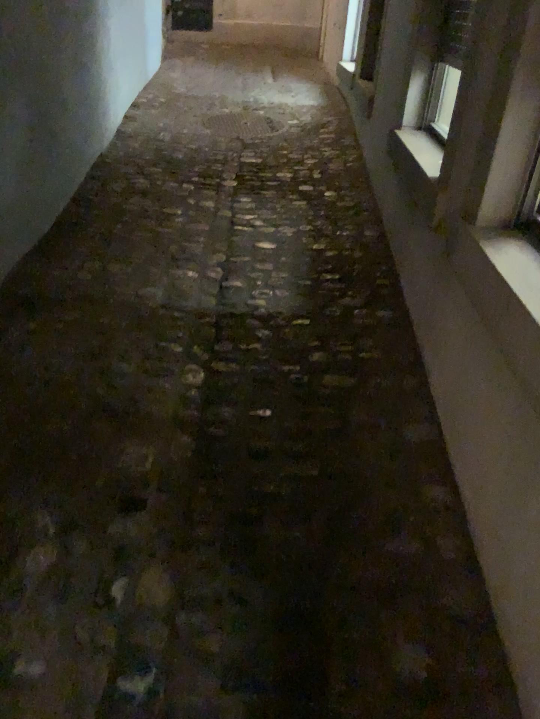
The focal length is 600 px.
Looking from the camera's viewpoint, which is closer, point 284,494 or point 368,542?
point 368,542

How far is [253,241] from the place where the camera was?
2.94 meters

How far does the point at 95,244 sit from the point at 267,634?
2.03 metres

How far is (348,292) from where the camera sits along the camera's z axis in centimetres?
254

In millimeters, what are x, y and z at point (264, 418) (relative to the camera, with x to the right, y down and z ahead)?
(-14, 210, 1867)

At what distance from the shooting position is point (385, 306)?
2443 millimetres

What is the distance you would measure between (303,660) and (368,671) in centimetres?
14

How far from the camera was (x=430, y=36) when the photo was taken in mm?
2402

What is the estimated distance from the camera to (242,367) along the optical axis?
209cm

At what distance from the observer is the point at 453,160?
1928 millimetres

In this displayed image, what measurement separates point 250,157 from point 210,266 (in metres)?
1.71

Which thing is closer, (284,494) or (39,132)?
(284,494)

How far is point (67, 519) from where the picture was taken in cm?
150

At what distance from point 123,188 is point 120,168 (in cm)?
36

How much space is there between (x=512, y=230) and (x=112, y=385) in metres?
1.29

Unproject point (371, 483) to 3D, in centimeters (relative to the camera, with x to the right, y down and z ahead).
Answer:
(28, 37, 166)

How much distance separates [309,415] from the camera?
1.88 metres

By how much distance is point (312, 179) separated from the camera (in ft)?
12.3

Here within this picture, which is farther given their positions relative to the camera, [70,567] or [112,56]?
[112,56]

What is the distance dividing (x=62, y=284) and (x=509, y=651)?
203 cm

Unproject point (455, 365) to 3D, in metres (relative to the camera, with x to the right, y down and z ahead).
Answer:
(0.54, 0.04, 1.73)

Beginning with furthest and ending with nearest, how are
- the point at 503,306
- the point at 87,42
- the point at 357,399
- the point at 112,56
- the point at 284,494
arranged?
the point at 112,56 > the point at 87,42 > the point at 357,399 > the point at 284,494 > the point at 503,306

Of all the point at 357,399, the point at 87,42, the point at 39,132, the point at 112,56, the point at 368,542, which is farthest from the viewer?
the point at 112,56
